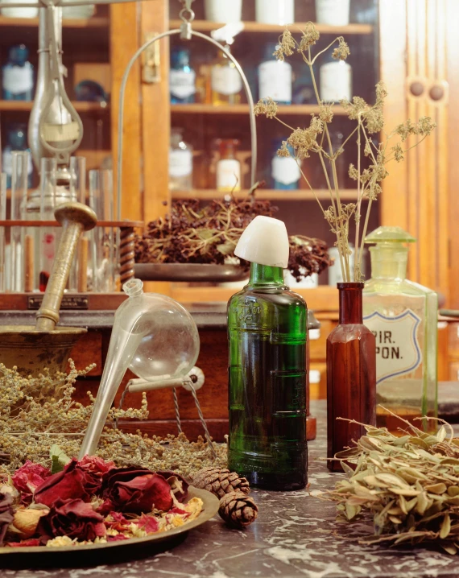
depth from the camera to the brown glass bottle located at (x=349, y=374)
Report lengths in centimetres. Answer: ~116.1 cm
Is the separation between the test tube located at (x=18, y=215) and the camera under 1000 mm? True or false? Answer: false
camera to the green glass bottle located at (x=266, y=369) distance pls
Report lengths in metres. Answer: ~1.110 m
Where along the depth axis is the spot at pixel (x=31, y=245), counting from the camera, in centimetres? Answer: ~145.7 cm
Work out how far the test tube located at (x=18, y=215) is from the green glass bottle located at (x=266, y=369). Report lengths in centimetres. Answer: ~52.6 cm
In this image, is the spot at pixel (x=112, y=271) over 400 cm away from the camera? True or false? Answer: false
